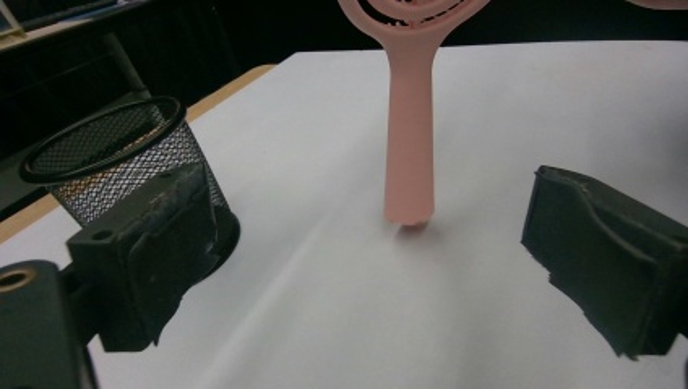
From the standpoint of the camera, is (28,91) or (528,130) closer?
(528,130)

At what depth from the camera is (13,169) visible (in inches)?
52.87

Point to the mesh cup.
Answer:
(114, 162)

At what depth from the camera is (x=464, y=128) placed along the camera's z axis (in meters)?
0.317

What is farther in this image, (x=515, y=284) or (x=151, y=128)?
(x=151, y=128)

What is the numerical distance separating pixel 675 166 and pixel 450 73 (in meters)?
0.247

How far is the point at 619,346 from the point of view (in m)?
0.069

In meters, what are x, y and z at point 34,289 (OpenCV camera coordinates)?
(-0.050, 0.015, 0.057)

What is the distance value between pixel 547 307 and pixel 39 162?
28.1cm

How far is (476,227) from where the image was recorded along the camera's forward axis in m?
0.222

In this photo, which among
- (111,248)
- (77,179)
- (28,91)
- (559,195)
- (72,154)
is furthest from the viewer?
(28,91)

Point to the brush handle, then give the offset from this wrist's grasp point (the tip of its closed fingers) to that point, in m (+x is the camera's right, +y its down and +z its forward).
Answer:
(411, 138), offset (0.023, -0.029, 0.061)

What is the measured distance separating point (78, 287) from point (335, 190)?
223 mm

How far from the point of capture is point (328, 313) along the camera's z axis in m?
0.194

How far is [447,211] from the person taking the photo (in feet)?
0.784

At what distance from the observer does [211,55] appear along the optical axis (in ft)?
6.983

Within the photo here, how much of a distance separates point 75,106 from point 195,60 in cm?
73.1

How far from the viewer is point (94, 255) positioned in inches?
2.43

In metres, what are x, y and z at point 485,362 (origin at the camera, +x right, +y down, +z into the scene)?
(0.064, 0.076, 0.158)
